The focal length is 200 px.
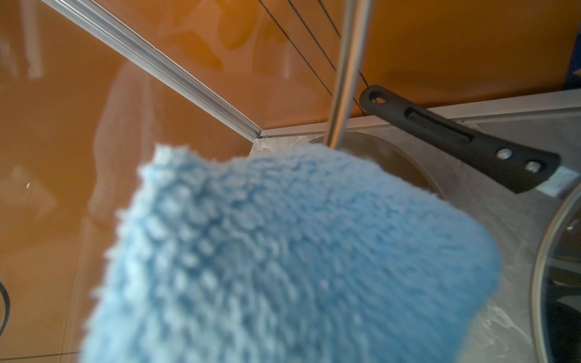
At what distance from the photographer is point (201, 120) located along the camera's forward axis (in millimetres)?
584

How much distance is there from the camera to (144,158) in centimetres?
50.4

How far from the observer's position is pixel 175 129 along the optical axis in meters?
0.543

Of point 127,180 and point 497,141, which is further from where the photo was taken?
point 127,180

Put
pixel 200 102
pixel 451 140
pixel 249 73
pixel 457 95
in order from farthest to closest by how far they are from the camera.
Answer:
pixel 200 102
pixel 249 73
pixel 457 95
pixel 451 140

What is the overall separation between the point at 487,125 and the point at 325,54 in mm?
236

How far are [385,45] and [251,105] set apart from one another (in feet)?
1.192

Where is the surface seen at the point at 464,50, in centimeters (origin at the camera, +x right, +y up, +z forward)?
(21.1, 13.8, 23.8)

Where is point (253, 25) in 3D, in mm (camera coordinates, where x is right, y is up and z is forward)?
(-47, 219, 315)

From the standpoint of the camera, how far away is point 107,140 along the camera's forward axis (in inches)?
18.02

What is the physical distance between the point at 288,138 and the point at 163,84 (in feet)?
1.117

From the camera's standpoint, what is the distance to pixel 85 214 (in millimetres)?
443

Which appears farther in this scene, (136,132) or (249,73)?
(136,132)

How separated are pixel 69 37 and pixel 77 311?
53.8cm

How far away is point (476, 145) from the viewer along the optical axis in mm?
176

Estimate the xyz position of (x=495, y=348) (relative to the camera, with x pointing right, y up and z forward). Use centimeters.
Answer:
(19.5, -14.8, 18.8)

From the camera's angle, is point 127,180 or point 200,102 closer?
point 127,180

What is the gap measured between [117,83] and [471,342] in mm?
709

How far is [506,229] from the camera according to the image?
0.210 m

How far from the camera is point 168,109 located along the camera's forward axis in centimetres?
52.9

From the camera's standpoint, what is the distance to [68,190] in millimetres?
423

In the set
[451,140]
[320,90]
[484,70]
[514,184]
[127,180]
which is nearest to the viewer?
[514,184]

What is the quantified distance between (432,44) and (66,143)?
0.655 meters
